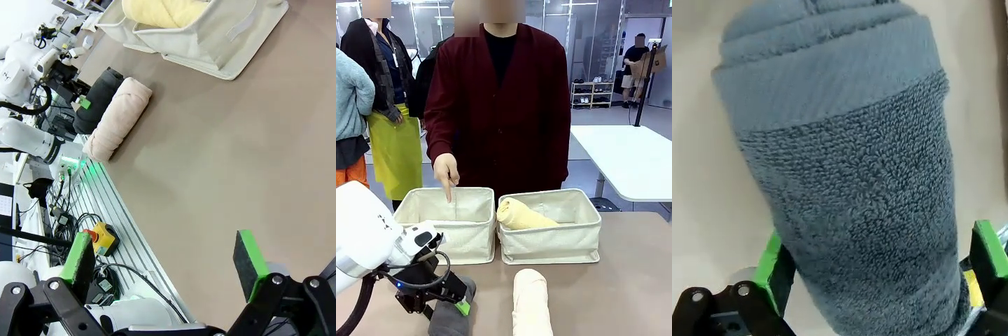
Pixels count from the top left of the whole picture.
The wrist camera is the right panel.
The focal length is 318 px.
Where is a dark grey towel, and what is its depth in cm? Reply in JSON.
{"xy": [851, 173], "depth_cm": 9.5}
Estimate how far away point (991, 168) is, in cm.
24.0
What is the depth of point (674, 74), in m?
0.118
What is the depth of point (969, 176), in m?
0.228
